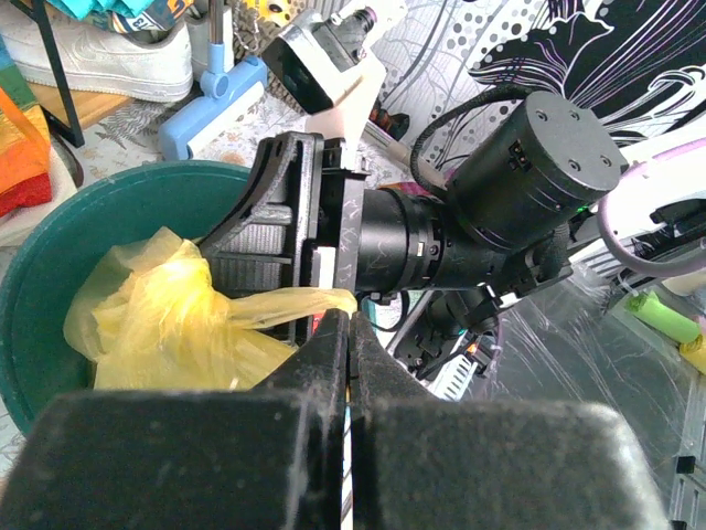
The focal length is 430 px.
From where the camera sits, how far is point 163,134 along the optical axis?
0.592 m

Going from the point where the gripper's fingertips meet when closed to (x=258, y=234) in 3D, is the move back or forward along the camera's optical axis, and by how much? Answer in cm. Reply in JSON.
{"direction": "forward", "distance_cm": 2.9}

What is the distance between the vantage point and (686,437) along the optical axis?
75.1 centimetres

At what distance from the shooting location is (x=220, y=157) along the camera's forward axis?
67.6cm

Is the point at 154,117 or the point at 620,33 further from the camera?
the point at 154,117

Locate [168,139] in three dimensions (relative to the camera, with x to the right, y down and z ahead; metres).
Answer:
(-0.259, -0.184, 0.597)

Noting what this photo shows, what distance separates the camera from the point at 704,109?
1.861 feet

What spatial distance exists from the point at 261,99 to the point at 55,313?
0.559m

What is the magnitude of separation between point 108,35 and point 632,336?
0.982 meters

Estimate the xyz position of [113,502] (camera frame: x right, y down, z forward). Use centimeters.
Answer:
(-1.7, 1.6, 3.0)

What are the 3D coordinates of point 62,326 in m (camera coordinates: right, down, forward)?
(-0.217, 0.041, 0.316)

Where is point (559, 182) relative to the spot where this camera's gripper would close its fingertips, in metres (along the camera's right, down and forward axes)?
(0.093, -0.054, 0.038)

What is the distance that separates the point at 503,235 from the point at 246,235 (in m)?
0.132

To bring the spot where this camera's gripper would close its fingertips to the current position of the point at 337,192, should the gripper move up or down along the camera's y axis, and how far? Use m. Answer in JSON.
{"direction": "up", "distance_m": 0.050}

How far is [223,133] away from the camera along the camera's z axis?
696 millimetres

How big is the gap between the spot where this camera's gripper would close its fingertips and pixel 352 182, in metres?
0.065

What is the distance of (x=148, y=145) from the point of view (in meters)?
0.645

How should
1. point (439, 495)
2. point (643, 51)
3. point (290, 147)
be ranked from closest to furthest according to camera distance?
1. point (439, 495)
2. point (290, 147)
3. point (643, 51)

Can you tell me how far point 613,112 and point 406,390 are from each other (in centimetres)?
71.8

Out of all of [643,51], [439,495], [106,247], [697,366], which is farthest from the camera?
[697,366]

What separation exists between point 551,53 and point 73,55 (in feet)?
2.193

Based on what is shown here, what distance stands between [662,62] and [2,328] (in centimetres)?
75.6

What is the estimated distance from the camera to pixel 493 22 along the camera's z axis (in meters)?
0.646

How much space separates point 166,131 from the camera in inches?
23.22

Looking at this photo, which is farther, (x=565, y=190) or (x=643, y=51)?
(x=643, y=51)

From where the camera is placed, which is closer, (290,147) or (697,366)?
(290,147)

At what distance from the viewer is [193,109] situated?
619 mm
